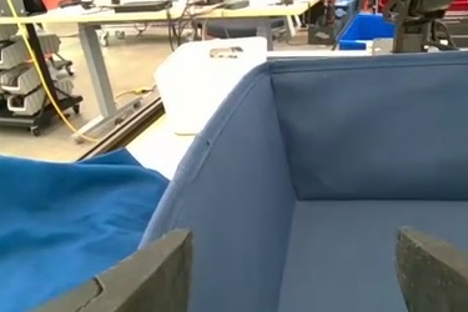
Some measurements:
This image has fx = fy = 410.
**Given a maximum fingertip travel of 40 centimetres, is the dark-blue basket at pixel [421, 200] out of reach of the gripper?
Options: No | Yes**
No

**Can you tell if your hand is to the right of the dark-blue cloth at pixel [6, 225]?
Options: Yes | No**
Yes

